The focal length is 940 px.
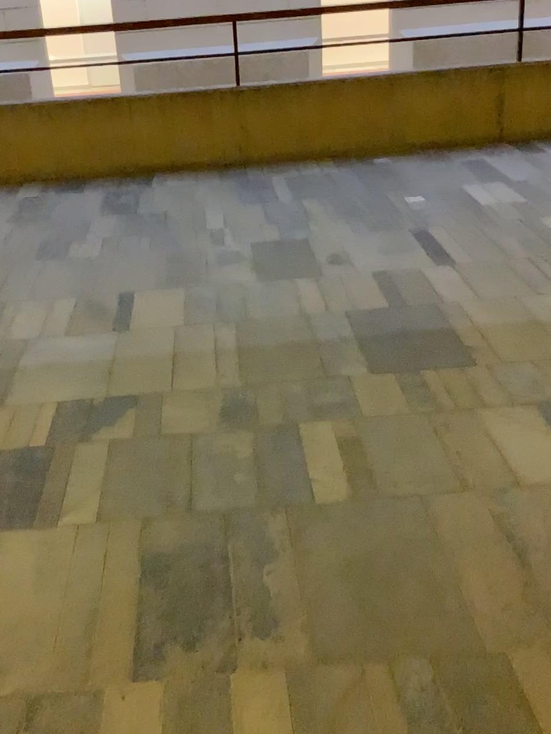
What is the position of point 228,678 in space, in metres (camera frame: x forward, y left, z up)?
(1.89, 0.10, -0.62)

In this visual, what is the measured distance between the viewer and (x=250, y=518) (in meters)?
2.43

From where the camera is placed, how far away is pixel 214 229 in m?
4.93

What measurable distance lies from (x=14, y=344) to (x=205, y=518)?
1.51 m

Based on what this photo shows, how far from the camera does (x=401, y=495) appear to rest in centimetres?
249

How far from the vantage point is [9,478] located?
8.78ft

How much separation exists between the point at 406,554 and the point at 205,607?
19.6 inches

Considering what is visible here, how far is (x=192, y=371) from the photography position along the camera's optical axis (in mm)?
3283

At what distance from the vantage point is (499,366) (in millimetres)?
3172

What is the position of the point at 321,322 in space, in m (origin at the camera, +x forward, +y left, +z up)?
(3.63, -0.18, 0.17)

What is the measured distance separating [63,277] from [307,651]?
275cm

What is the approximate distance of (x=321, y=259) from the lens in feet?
14.2

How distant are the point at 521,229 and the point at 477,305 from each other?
1.05m

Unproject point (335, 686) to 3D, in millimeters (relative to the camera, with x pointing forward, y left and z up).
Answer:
(1858, -116, -627)

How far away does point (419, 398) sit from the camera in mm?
3001

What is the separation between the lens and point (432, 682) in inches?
73.0
